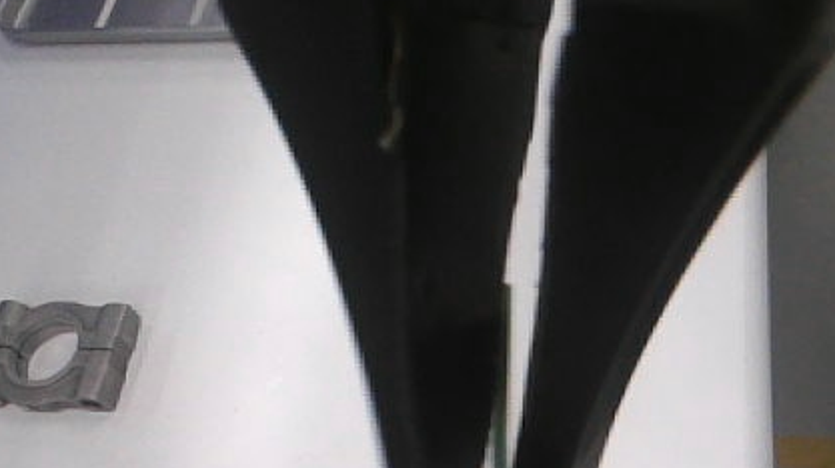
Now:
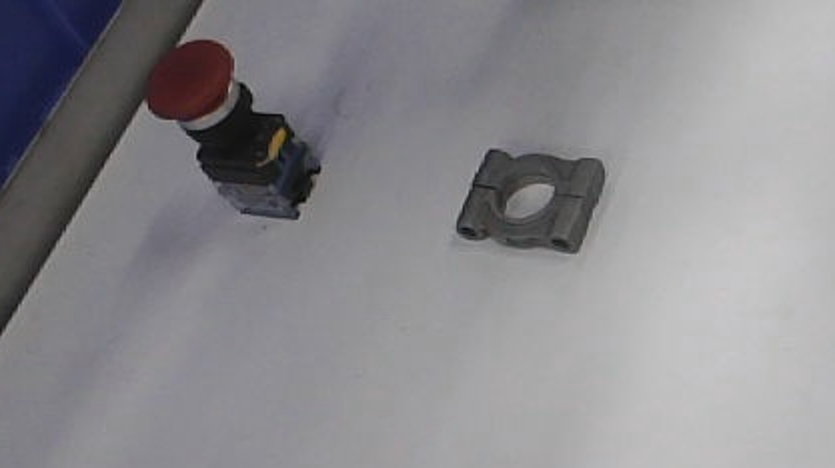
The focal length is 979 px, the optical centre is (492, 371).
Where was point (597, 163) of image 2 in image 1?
[125, 308]
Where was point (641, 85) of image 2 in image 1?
[173, 216]
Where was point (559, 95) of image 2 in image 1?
[84, 231]
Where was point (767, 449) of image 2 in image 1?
out of view
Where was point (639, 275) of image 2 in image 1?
[182, 428]
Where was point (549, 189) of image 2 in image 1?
[74, 340]
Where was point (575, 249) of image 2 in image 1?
[111, 407]
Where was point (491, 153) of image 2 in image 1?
[4, 305]
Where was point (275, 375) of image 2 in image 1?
out of view
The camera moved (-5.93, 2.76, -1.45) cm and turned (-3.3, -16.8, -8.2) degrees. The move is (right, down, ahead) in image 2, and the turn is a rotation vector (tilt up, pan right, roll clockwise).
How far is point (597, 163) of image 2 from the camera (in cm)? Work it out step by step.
Same point in image 1: (125, 308)
Lens distortion: small
Without the rotation = (125, 308) rotated by (3.3, 16.8, 8.2) degrees = (441, 227)
Parallax in x = 441 − 597 = -156 px
Pixels from centre = 441 − 492 = -51 px
Depth = (focal length × move right − pixels from centre × move ahead) ÷ parallax = (979 × (-5.93) − (-51) × (-1.45)) ÷ (-156) = (-5805.47 − 73.95) ÷ (-156) = -5879.42 ÷ (-156) = 37.7 cm
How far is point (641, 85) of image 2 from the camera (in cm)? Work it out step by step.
Same point in image 1: (173, 216)
Lens distortion: small
Without the rotation = (173, 216) rotated by (3.3, 16.8, 8.2) degrees = (496, 144)
Parallax in x = 496 − 641 = -145 px
Pixels from centre = 496 − 492 = 4 px
Depth = (focal length × move right − pixels from centre × move ahead) ÷ parallax = (979 × (-5.93) − 4 × (-1.45)) ÷ (-145) = (-5805.47 − (-5.8)) ÷ (-145) = -5799.67 ÷ (-145) = 40.0 cm
